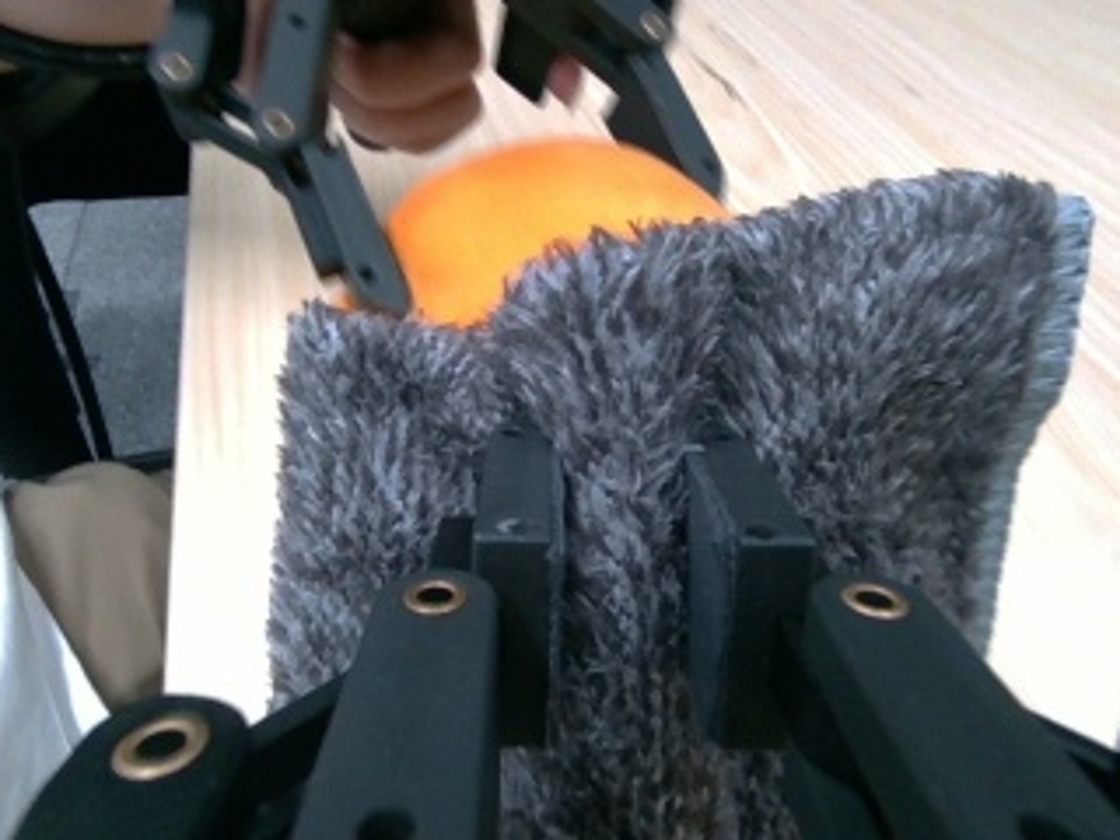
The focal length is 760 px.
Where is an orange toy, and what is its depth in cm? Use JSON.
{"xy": [523, 201], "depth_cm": 13.8}
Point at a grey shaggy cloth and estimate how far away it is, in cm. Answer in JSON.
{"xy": [848, 323], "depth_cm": 8.4}
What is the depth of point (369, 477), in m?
0.087
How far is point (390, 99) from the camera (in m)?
0.212
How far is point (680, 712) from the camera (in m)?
0.086
